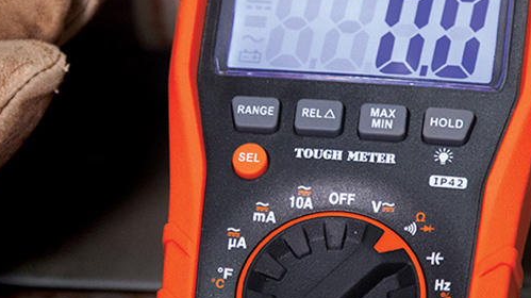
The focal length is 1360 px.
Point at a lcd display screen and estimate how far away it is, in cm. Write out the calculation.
Pixel: (368, 5)
Edge pixels: (235, 1), (503, 11)
Size in the image = sqrt((503 - 235)**2 + (11 - 1)**2) = 268 px
True size ~ 6.4 cm
Distance from the camera = focal length * true size / size in the image = 1360 * 6.4 / 268 = 32.5 cm
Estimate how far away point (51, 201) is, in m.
0.406
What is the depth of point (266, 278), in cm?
30.3
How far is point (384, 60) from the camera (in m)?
0.320
